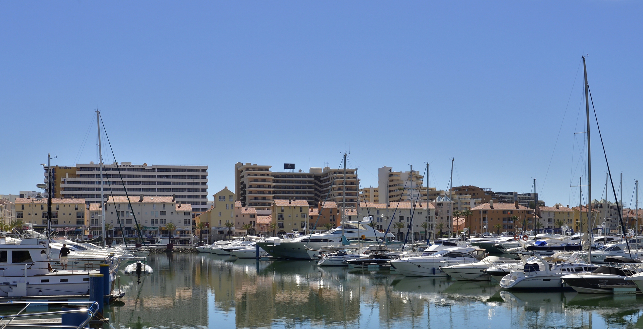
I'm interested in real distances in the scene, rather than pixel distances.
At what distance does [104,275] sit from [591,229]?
108 feet

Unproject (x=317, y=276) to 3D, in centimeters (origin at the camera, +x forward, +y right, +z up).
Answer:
(5844, -36, -968)

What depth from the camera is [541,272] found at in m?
44.0

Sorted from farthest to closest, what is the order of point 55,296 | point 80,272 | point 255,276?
point 255,276
point 80,272
point 55,296

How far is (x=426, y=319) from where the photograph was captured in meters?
33.4

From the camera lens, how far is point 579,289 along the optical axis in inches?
1682

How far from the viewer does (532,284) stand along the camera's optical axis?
43762 mm

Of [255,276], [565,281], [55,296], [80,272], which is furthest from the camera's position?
[255,276]

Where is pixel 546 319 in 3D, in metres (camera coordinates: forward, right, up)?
(33.41, 10.90, -7.50)

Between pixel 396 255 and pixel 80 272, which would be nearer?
pixel 80 272

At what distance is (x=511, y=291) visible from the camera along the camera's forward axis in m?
44.6

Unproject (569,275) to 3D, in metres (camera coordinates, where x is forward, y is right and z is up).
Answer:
(43.04, 15.44, -6.92)

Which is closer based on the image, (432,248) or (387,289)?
(387,289)

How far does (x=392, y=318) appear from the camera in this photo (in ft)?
112

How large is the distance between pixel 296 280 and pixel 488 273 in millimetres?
14998

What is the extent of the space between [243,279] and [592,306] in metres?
28.7

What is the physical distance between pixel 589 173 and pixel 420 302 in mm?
16751

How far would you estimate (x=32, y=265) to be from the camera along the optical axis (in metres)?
34.7

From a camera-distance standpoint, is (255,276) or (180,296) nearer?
(180,296)

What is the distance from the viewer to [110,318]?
31.0 metres

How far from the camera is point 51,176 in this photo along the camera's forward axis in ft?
145

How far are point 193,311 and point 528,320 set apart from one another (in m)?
16.9

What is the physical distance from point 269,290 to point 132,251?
1080 inches
